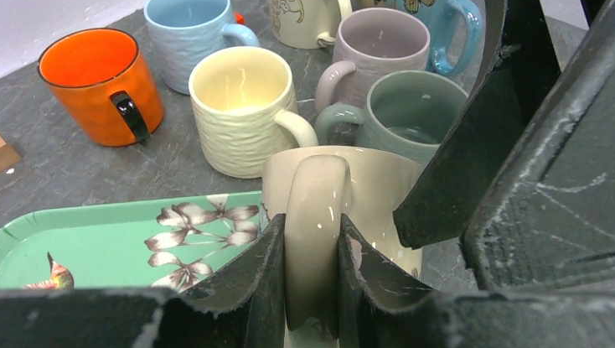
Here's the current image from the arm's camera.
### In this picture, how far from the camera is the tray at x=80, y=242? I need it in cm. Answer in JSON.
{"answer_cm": 31.4}

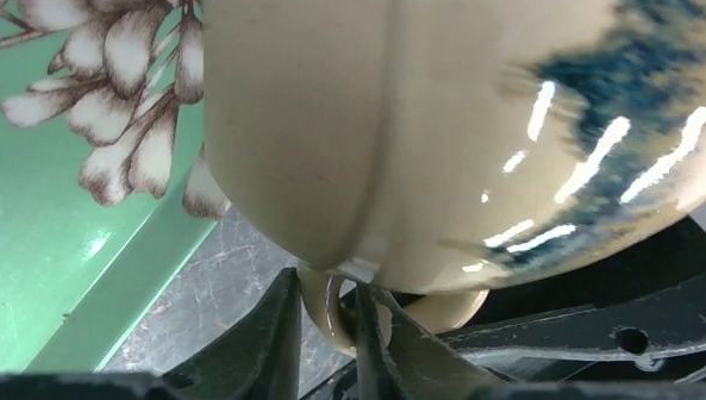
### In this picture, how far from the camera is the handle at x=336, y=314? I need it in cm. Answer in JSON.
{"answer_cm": 12.9}

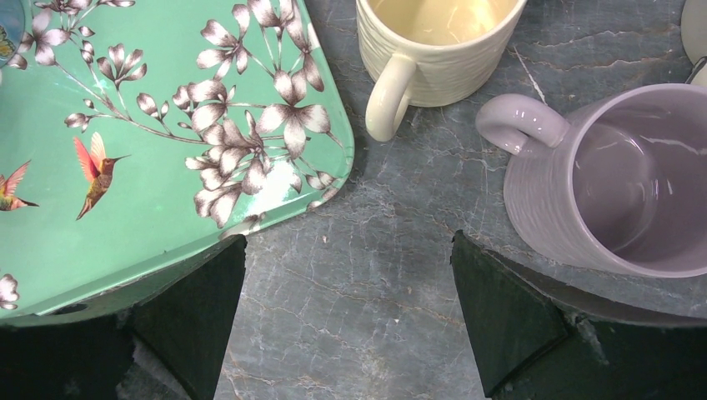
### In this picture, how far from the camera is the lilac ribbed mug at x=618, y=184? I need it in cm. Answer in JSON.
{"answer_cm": 24.6}

